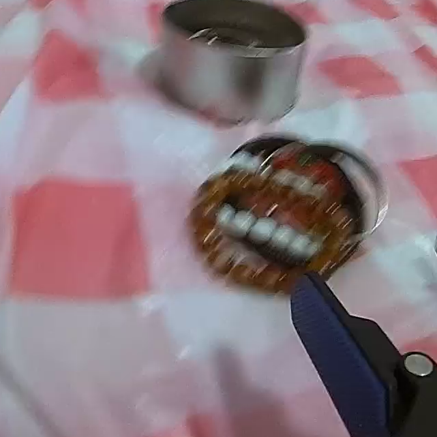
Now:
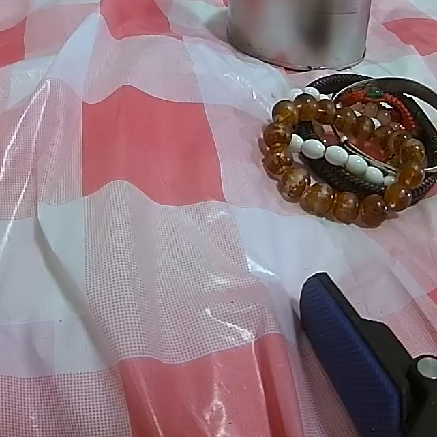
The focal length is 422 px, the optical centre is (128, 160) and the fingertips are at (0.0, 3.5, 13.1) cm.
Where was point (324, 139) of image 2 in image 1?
[250, 213]
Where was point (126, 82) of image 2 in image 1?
[55, 168]
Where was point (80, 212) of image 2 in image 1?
[17, 313]
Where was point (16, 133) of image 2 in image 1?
out of view
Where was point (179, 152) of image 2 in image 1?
[109, 242]
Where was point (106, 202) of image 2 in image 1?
[40, 303]
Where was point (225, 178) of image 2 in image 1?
[154, 265]
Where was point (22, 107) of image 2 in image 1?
out of view
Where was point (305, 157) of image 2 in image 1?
[230, 236]
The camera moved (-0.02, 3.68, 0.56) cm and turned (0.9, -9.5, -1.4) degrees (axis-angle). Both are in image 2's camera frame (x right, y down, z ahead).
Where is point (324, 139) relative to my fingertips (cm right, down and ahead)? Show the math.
In image 1: (250, 213)
Lens distortion: significant, but it mostly cancels in the depth
Without the rotation = (250, 213) rotated by (-0.9, 9.5, 1.4) degrees = (329, 228)
Parallax in y = 228 - 139 = 89 px
Pixels from centre = 228 - 160 = 68 px
Depth = (focal length * move down - pixels from centre * move ahead) / parallax = (422 * 3.68 - 68 * 0.56) / 89 = (1552.96 - 38.08) / 89 = 1514.88 / 89 = 17.0 cm
Right of the camera ≈ 8.5 cm
Down from the camera ≈ -1.0 cm
Offset = (right, down, depth) - fingertips = (8.5, -1.0, 17.0) - (0.0, 3.5, 13.1) = (8.5, -4.5, 3.9) cm
If I closed now, would that point be between the fingertips? no
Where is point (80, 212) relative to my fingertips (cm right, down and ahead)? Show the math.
In image 1: (17, 313)
Lens distortion: too large to triangulate
Depth ≈ 13.6 cm
Right of the camera = (x - centre x) * depth / focal length = (80 - 128) * 13.6 / 422 = -1.5 cm
Down from the camera = (y - centre y) * depth / focal length = (212 - 160) * 13.6 / 422 = 1.7 cm
Offset = (right, down, depth) - fingertips = (-1.5, 1.7, 13.6) - (0.0, 3.5, 13.1) = (-1.5, -1.8, 0.5) cm
If I closed now, would that point be between the fingertips? maybe
